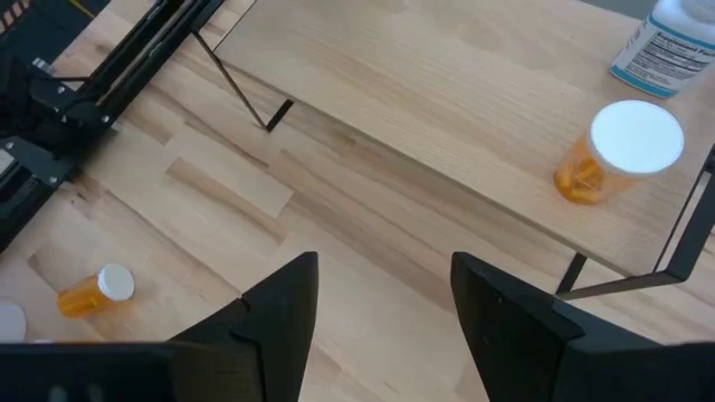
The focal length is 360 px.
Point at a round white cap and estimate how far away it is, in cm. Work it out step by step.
Location: (115, 275)
Edge pixels: (98, 282), (133, 282)
Span in pixels = 133 − 98 = 35 px
Real span ≈ 3.9 cm
Depth = focal length × real span / span in pixels = 360 × 3.9 / 35 = 40.1 cm
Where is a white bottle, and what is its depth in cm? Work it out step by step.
Location: (666, 55)
Edge pixels: (644, 22), (705, 69)
Span in pixels = √((705 − 644)² + (69 − 22)²) = 77 px
Real span ≈ 5.1 cm
Depth = focal length × real span / span in pixels = 360 × 5.1 / 77 = 23.8 cm
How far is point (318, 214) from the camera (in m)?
0.441
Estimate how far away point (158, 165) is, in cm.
49.9
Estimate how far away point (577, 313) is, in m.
0.067
